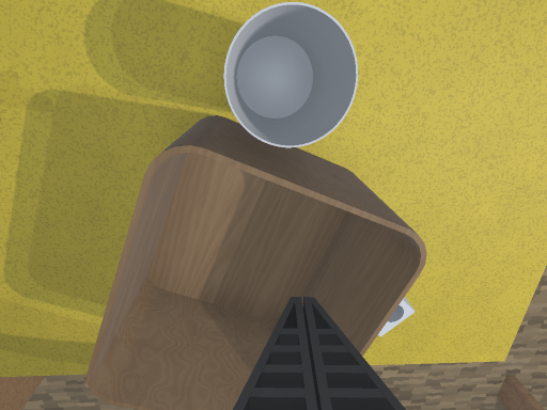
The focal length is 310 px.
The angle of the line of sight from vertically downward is 23 deg.
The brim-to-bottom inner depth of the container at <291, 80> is 13.5 centimeters.
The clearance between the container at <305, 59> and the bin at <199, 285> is 1.5 centimeters.
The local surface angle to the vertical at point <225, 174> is 90 deg.
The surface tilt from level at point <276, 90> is 0 deg.
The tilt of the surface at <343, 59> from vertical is 0 deg.
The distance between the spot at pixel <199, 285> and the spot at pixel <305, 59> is 28.5 centimeters.
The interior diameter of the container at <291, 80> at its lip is 7.5 centimeters.
